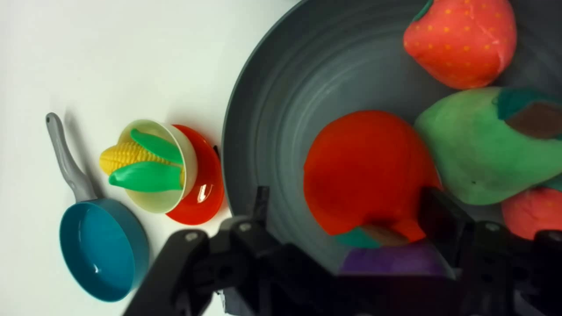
* **required jaw opening for the red apple plush toy at 367,171:** 7 cm.
* **distance the grey plate at 268,101 to the red apple plush toy at 367,171:** 11 cm.
* **the red apple plush toy at 367,171 observed depth:** 16 cm.
